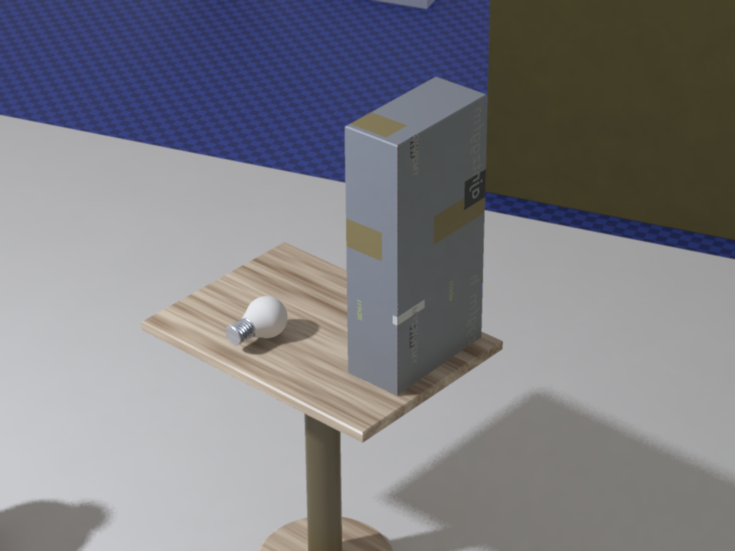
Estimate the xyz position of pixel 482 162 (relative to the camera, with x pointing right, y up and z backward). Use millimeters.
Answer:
(71, 69, -1309)

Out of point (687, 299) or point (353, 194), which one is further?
point (687, 299)

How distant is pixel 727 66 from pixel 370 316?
1896 millimetres

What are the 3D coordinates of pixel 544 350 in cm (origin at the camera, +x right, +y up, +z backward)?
(14.3, -6.1, -172.0)

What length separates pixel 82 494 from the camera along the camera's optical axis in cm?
156.0

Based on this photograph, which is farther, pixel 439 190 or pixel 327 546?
pixel 327 546

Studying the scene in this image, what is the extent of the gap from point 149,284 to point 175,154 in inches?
9.18

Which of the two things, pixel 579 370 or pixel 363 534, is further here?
pixel 579 370

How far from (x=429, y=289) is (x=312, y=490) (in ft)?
0.68

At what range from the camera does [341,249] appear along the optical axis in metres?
1.86

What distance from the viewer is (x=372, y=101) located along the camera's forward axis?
365.3 cm

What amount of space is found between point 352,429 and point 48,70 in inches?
101.23

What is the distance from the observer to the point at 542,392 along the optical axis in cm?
166.8

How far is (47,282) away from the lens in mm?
1816

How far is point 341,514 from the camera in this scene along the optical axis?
1462 millimetres

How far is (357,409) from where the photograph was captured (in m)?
1.31

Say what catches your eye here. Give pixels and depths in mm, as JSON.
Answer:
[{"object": "bulb", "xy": [259, 321], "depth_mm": 1362}]

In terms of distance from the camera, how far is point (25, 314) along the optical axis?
1771 millimetres
